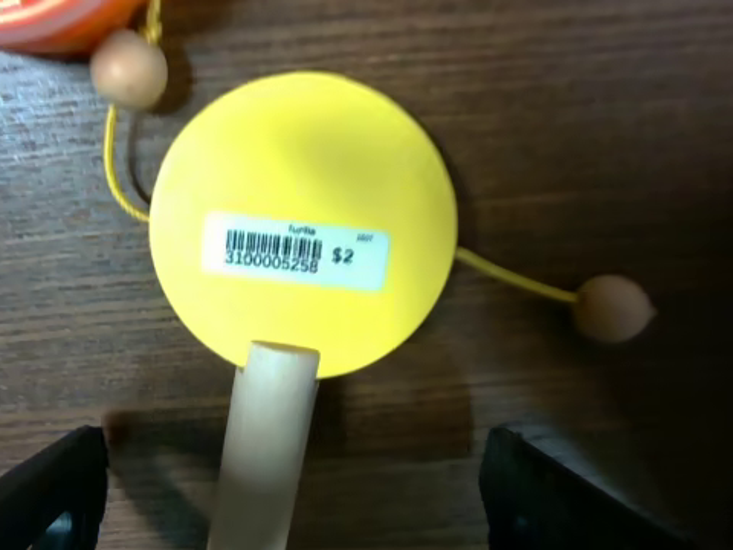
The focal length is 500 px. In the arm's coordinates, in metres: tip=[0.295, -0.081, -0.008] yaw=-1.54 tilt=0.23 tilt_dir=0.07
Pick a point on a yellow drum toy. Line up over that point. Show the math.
Yellow drum toy: at (304, 168)
Where the gripper would land: (293, 451)
Offset right in the image: about 0.002 m
Offset up in the image: about 0.053 m
Image right, in the arm's axes = (cos(yaw), sin(yaw)) = (cos(-1.54), sin(-1.54)) = (0.031, -1.000)
Image up, in the arm's axes = (-sin(yaw), cos(yaw)) = (1.000, 0.031)
Move = offset right * image right + offset up * image up = 0.002 * (0.031, -1.000) + 0.053 * (1.000, 0.031) = (0.053, 0.000) m
New position = tip + move = (0.295, -0.081) + (0.053, 0.000) = (0.348, -0.081) m
Distance to move = sqrt(0.053^2 + 0.000^2) = 0.053 m
Already lined up (within 0.02 m)? 0.053 >= 0.02, so no
